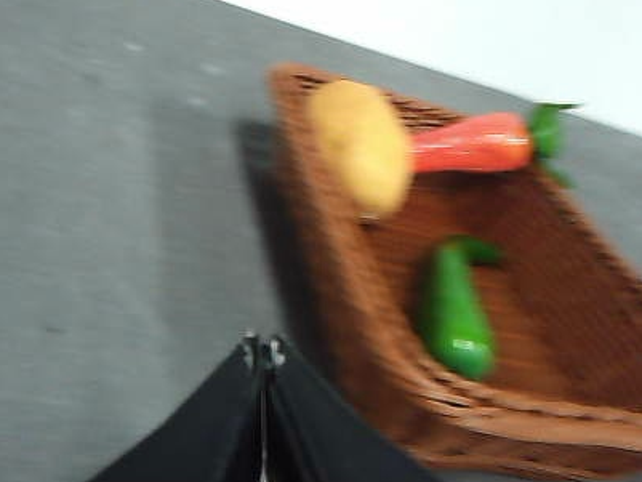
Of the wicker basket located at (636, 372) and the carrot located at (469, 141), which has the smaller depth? The wicker basket
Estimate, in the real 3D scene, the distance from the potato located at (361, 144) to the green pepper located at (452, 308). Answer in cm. ~10.5 cm
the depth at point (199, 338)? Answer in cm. ~31.8 cm
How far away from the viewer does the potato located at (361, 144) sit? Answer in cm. ~39.7 cm
